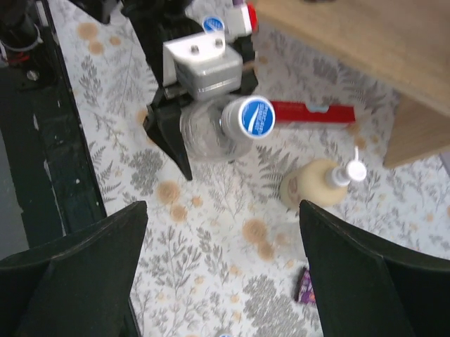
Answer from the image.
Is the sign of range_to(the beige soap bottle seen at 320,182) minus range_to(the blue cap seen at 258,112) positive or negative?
positive
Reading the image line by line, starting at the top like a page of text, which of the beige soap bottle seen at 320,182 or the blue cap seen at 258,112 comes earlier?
the blue cap
